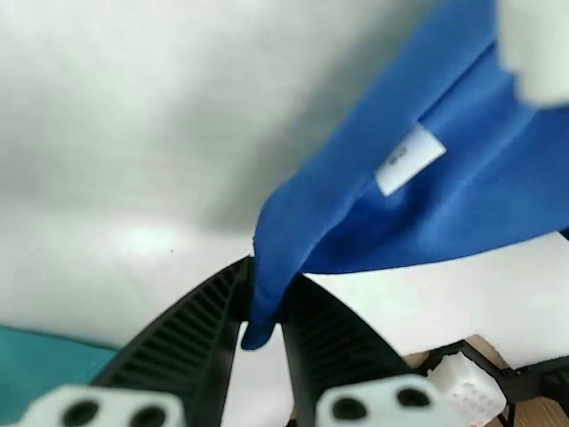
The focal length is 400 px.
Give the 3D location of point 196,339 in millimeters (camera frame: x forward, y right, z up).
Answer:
(95, -21, -30)

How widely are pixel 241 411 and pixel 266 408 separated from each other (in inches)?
0.55

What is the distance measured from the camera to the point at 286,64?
0.372 feet

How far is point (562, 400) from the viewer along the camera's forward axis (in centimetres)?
25.5

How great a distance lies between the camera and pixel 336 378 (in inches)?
3.32

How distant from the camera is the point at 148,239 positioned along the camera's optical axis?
0.143 m

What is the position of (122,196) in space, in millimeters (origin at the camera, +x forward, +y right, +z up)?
(132, -53, 6)

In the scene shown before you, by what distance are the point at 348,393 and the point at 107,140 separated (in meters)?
0.095

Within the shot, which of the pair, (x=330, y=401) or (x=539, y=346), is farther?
(x=539, y=346)

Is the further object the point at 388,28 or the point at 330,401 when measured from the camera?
the point at 388,28

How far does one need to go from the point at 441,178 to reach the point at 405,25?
0.051m

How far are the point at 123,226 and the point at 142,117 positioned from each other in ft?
0.136

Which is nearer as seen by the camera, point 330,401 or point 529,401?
point 330,401

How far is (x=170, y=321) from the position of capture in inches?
3.93

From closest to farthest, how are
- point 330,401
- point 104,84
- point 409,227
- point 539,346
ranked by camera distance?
point 330,401, point 104,84, point 409,227, point 539,346

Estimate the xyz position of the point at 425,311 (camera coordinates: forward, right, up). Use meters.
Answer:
(0.193, 0.068, -0.047)

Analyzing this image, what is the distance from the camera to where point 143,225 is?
0.140m

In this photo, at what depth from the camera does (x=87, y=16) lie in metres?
0.099

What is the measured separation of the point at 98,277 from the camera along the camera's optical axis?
15.1 cm

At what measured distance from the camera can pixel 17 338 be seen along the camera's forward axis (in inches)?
6.32

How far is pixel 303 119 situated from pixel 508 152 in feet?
0.233

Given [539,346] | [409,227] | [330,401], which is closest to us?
[330,401]

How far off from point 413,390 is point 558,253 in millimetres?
144
